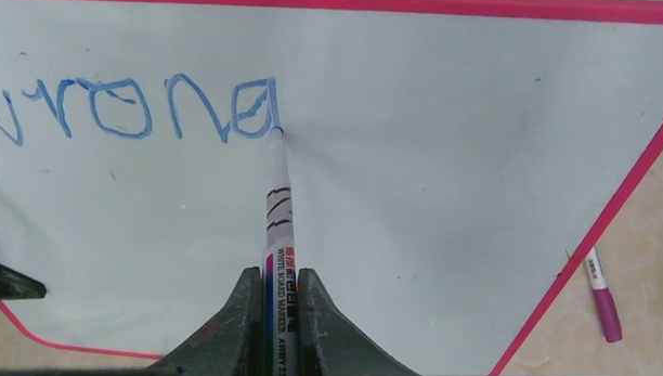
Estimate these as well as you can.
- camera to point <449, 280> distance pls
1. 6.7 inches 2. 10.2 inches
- 2
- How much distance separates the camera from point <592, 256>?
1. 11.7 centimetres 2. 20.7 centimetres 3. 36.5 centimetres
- 3
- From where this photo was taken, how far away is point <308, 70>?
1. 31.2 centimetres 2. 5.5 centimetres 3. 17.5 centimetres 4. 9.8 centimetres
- 3
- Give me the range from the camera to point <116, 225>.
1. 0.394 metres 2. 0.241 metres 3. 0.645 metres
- 2
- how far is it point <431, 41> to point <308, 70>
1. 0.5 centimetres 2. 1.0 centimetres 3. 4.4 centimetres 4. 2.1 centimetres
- 3
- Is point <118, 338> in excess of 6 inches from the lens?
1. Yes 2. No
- 1
